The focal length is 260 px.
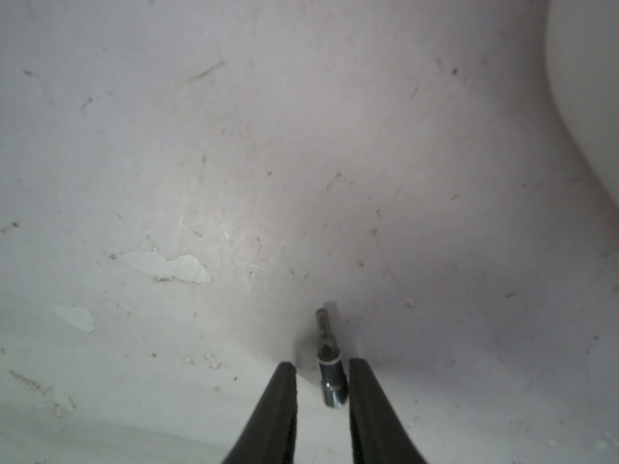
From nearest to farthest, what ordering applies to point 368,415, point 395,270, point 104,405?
point 368,415
point 395,270
point 104,405

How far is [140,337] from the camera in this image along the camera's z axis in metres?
0.109

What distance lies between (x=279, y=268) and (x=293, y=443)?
60 mm

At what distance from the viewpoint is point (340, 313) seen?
0.096 meters

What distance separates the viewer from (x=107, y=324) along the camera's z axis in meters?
0.109

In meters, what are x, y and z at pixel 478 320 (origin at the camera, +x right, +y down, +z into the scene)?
(0.061, 0.030, 0.091)

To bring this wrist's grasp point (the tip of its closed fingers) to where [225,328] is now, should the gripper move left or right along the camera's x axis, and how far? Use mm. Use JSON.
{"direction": "left", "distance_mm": 37}

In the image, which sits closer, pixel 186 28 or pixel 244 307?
pixel 186 28

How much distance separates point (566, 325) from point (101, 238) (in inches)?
6.65

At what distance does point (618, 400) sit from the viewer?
0.309 ft

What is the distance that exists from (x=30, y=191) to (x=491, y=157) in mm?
155

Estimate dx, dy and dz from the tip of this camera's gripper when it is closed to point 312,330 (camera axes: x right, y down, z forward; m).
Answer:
(-0.003, -0.014, 0.003)

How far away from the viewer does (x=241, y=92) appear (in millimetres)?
79

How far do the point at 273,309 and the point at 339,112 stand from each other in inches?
2.69

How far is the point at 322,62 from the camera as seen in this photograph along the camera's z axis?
0.074m

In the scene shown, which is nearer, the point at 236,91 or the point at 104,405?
the point at 236,91

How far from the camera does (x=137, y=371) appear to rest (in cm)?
11.4

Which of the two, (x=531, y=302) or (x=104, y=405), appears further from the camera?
(x=104, y=405)

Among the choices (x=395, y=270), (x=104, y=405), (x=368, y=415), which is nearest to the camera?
(x=368, y=415)

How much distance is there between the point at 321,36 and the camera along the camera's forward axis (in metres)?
0.072

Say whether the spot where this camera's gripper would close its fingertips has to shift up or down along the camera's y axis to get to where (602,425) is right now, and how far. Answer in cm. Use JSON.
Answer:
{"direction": "down", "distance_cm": 2.1}

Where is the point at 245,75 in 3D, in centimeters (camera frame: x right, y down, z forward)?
(-1.9, -4.3, 7.7)

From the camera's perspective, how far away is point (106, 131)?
0.087m

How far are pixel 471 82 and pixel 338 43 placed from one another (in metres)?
0.039

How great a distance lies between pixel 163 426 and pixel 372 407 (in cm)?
10.5

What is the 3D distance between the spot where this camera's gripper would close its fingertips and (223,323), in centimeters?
4.2

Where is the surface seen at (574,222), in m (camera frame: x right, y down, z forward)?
(0.084, -0.003, 0.078)
